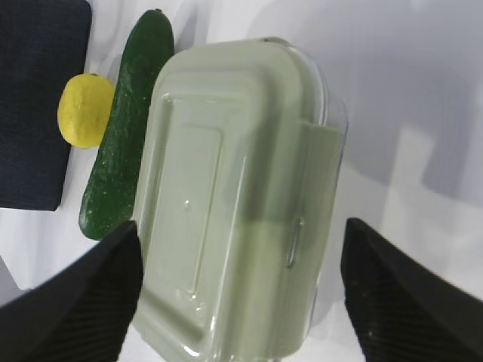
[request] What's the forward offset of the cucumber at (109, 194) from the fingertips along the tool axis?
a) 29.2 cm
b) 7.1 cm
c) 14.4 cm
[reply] c) 14.4 cm
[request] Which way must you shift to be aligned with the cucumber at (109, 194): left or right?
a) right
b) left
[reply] b) left
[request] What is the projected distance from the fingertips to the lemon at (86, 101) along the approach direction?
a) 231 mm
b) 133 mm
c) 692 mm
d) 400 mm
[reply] a) 231 mm
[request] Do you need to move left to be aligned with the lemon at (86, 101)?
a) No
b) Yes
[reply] b) Yes
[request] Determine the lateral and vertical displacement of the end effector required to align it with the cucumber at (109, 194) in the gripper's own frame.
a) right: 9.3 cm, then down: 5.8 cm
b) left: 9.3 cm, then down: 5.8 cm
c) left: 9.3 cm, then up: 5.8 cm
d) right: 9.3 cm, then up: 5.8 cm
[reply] b) left: 9.3 cm, then down: 5.8 cm
